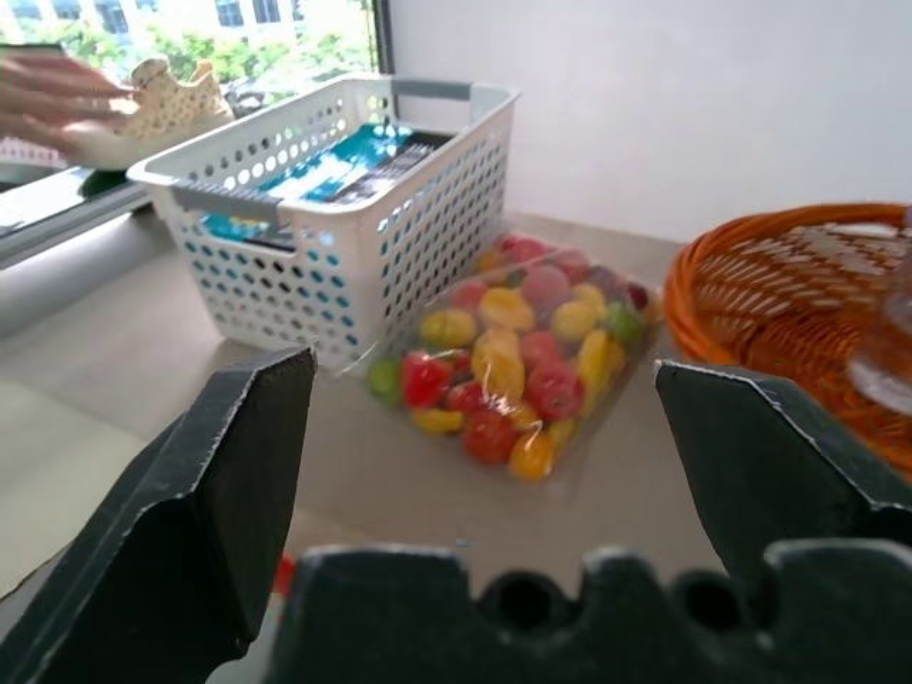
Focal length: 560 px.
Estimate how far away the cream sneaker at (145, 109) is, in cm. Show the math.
Physical size ~ 14.9 cm
Edges: (74, 142), (216, 78)
Apparent size = sqrt((216 - 74)**2 + (142 - 78)**2) = 156 px
Distance = focal length * physical size / apparent size = 560 * 14.9 / 156 = 53.5 cm
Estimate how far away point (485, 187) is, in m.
0.426
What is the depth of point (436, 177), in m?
0.349
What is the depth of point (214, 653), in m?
0.065
